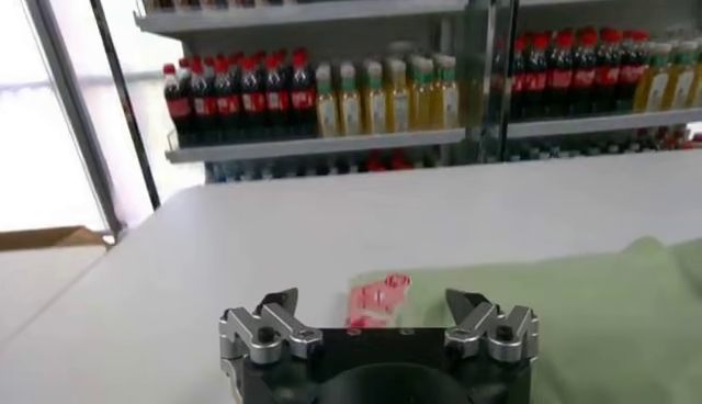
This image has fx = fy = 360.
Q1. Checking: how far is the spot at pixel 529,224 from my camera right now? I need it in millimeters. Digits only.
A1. 402

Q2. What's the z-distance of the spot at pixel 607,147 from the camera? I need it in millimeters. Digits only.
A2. 1298

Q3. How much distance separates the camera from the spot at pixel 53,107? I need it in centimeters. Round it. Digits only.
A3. 168

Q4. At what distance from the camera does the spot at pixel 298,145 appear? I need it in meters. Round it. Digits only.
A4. 1.08

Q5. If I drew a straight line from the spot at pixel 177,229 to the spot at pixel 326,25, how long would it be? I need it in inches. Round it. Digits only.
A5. 42

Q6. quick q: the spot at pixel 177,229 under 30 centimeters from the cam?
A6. No.

